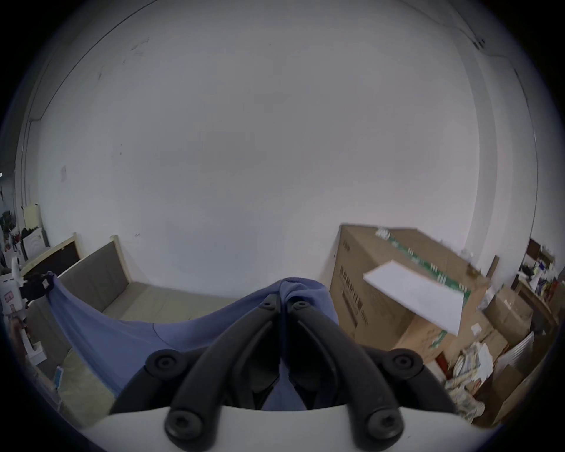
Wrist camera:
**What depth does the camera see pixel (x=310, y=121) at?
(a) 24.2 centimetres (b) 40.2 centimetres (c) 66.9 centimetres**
c

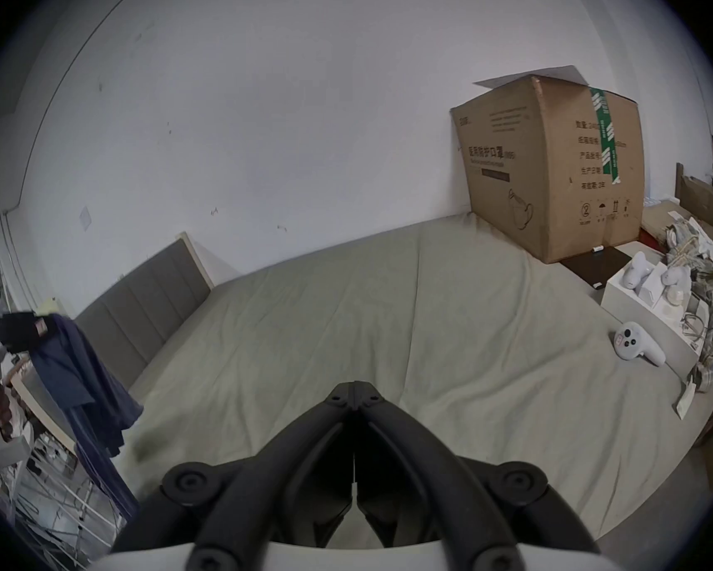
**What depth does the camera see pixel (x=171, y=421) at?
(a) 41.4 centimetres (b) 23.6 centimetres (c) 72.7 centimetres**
a

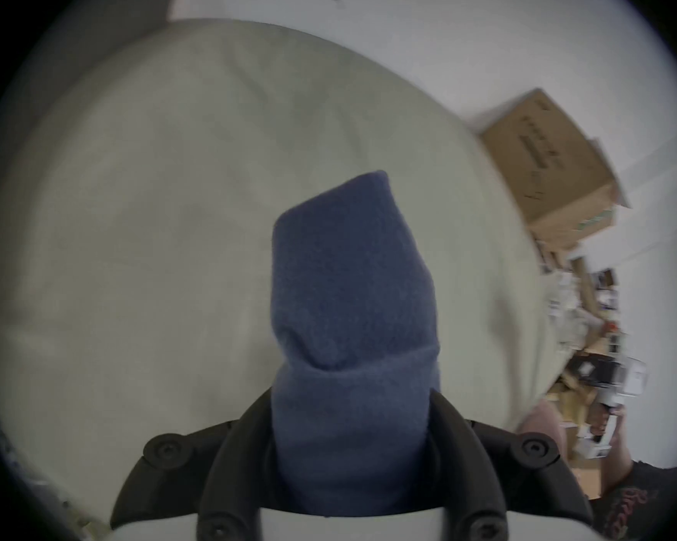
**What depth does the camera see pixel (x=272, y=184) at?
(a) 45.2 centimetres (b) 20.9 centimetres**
b

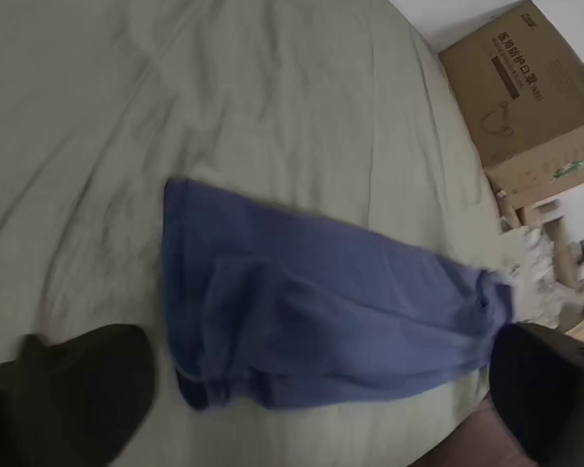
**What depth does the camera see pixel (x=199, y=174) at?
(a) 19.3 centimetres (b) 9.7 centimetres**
a

